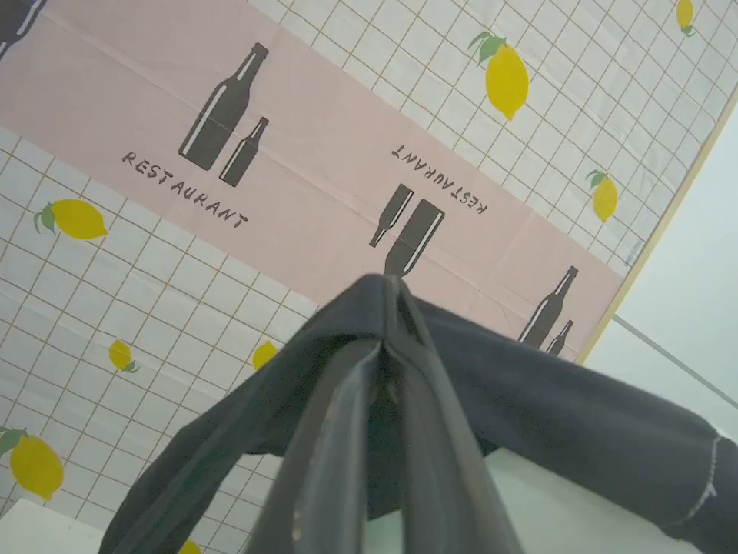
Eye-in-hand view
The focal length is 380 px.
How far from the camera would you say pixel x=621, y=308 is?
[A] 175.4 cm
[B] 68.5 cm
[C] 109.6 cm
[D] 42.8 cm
B
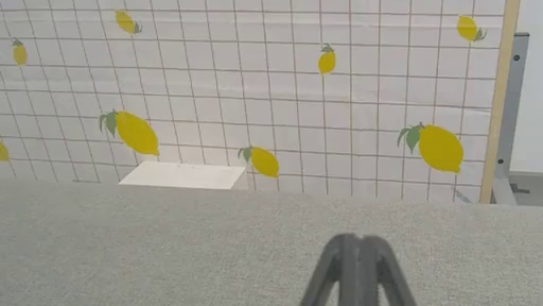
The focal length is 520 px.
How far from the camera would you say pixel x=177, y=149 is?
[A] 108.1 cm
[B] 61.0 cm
A
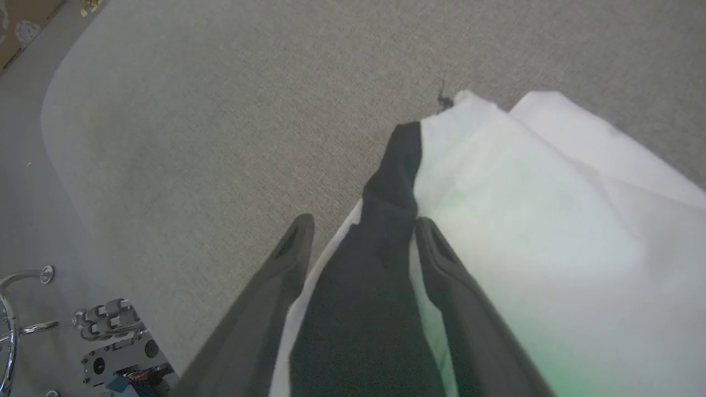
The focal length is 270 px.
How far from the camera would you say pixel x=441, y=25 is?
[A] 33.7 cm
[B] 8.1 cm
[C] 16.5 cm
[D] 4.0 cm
C
